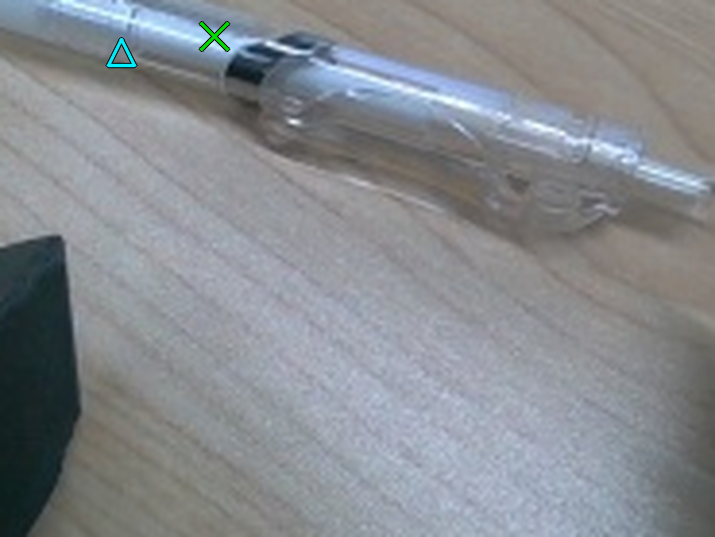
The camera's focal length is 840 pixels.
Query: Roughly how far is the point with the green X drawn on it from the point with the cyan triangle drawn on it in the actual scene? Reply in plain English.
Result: Roughly 0.014 metres.
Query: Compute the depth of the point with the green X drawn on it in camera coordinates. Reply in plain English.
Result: It's roughly 0.117 metres from the lens.
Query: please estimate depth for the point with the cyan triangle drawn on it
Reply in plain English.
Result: 0.120 metres, roughly.
